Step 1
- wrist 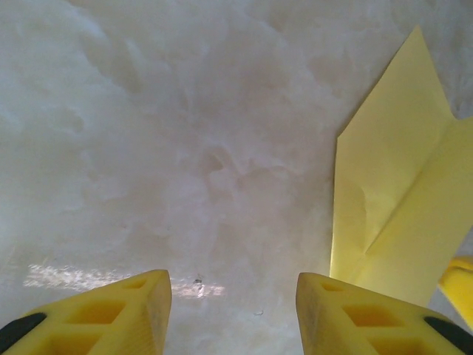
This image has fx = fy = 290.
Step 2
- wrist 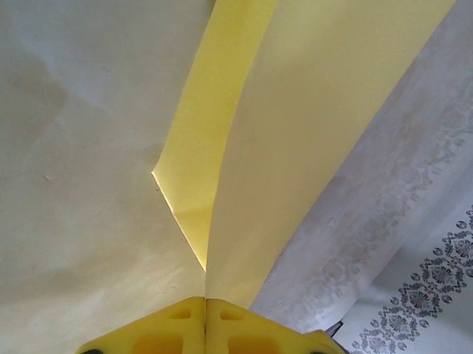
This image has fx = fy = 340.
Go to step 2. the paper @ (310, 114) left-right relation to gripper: right
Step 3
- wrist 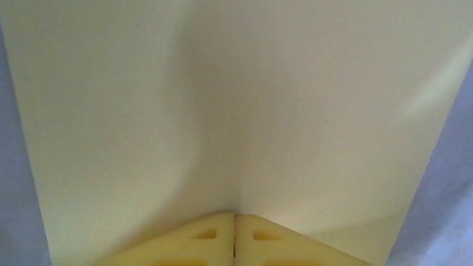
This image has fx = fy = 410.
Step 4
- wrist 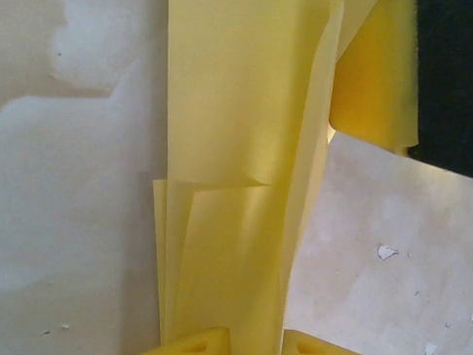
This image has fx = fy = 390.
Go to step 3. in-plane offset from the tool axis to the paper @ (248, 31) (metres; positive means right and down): [0.00, -0.05]
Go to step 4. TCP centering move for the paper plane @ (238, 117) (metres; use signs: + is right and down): [0.00, -0.05]
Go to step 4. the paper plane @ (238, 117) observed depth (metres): 0.09
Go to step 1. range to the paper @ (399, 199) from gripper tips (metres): 0.20
